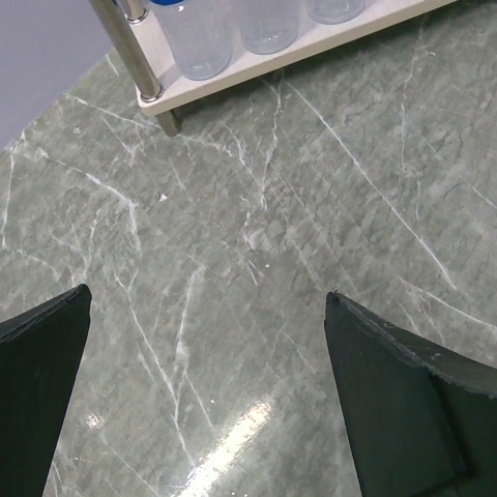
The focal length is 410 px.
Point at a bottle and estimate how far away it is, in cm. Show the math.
Location: (198, 35)
Endpoints: (168, 44), (222, 20)
Size in pixels = √((222 - 168)² + (44 - 20)²) = 59 px
Actual size ≈ 6.4 cm
Depth = focal length × actual size / size in pixels = 410 × 6.4 / 59 = 44.5 cm
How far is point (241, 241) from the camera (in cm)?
43.8
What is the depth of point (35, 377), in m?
0.11
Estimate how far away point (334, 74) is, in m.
0.50
